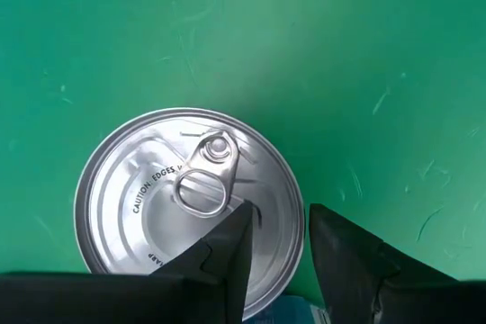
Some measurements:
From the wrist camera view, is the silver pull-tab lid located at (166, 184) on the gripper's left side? yes
